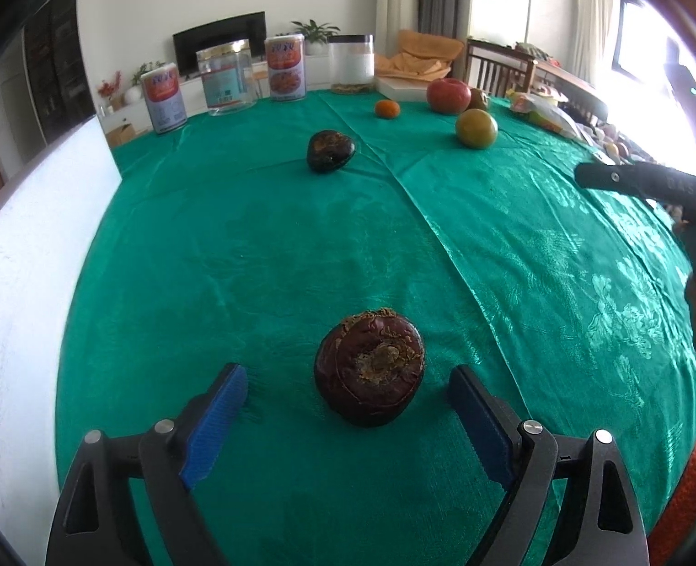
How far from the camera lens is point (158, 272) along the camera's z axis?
0.154 metres

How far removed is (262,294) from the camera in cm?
14.3

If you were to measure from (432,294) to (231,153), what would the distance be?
247 mm

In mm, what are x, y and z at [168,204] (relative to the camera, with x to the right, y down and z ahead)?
(-156, -70, 204)

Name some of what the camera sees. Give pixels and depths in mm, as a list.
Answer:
- cloth [258, 264]: 157 mm

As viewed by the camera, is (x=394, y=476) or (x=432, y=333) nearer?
(x=394, y=476)

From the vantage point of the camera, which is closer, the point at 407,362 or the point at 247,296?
the point at 407,362

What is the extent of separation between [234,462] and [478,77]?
8.422 ft

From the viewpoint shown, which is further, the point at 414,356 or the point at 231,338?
the point at 231,338

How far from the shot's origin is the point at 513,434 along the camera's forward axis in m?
0.064

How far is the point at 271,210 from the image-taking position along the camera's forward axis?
7.46 inches

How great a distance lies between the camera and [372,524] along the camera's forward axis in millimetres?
76

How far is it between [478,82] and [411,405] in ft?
8.216

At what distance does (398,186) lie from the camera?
208mm

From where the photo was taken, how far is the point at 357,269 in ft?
0.505

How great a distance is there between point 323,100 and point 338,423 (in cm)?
45.0

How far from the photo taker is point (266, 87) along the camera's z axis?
39.7cm

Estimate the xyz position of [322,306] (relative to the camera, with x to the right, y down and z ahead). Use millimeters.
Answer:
(-13, 12, 139)
